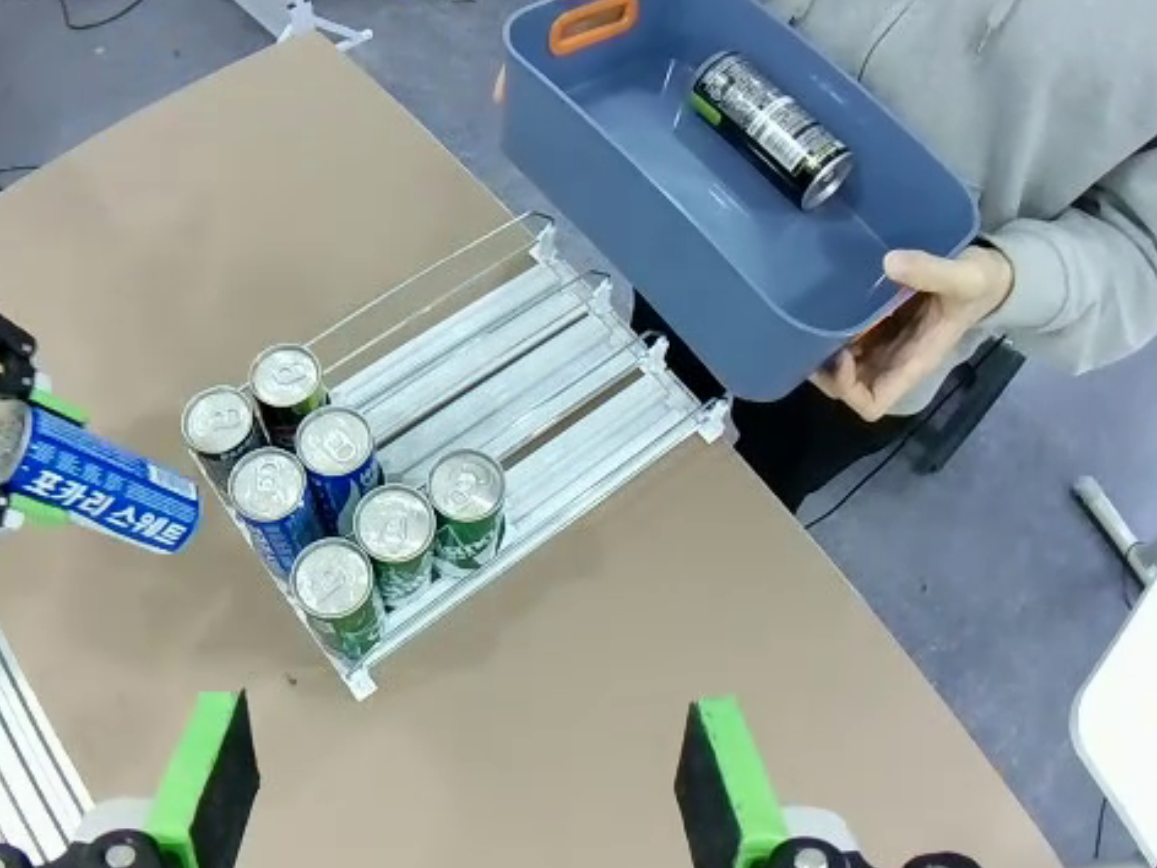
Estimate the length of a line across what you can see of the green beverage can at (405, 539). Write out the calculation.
Physical size ≈ 4.5 cm
Edges: (369, 555), (434, 527)
Size in the image = sqrt((434 - 369)^2 + (555 - 527)^2) = 71 px
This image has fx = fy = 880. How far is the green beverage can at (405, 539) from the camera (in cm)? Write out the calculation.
Depth = focal length * physical size / size in the image = 880 * 4.5 / 71 = 55.8 cm
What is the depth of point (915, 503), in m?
1.682
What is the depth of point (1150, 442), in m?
1.743
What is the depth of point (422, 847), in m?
0.608
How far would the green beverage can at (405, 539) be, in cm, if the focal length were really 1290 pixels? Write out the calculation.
Depth = focal length * physical size / size in the image = 1290 * 4.5 / 71 = 81.8 cm
